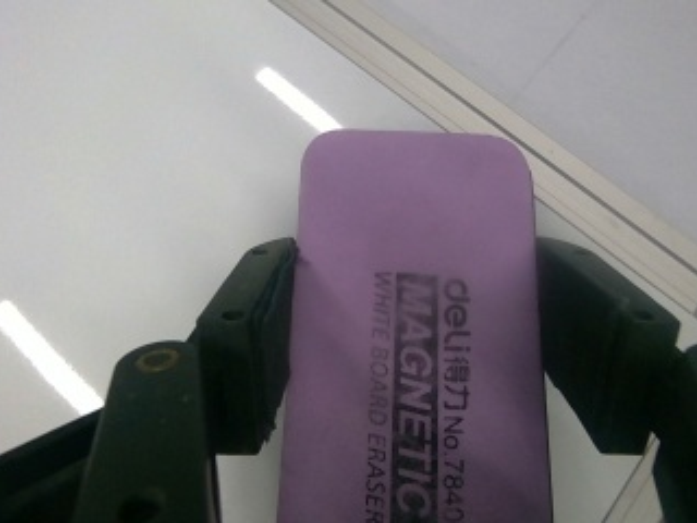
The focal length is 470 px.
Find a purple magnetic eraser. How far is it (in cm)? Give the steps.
Position in the image: (417, 419)
Edge pixels: (292, 326), (536, 326)
Apparent size = 536 - 292 = 244 px
Physical size ~ 4.4 cm
Depth = focal length * physical size / apparent size = 470 * 4.4 / 244 = 8.5 cm
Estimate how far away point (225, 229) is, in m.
0.128
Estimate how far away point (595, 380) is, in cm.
7.6
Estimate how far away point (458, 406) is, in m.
0.081
